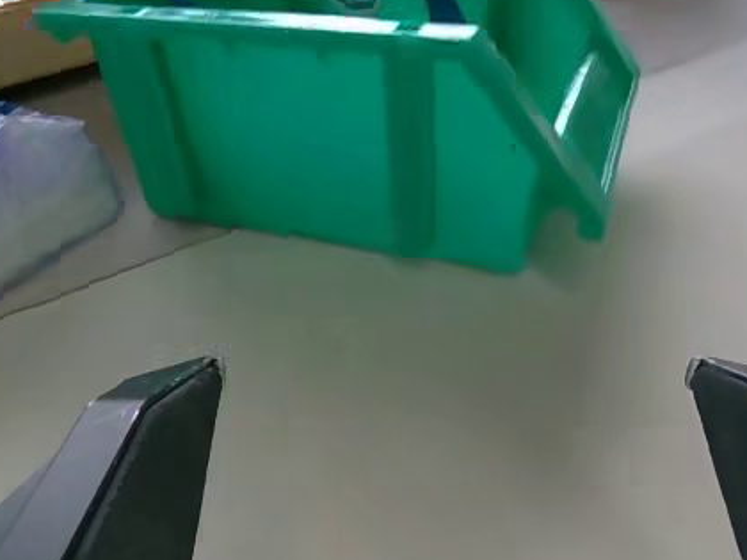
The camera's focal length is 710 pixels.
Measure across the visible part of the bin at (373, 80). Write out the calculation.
Physical size ≈ 19.9 cm
Edges: (44, 30), (628, 120)
Apparent size = √((628 − 44)² + (120 − 30)²) = 591 px
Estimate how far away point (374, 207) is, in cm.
23.0
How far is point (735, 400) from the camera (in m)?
0.094
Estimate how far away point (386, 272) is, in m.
0.236
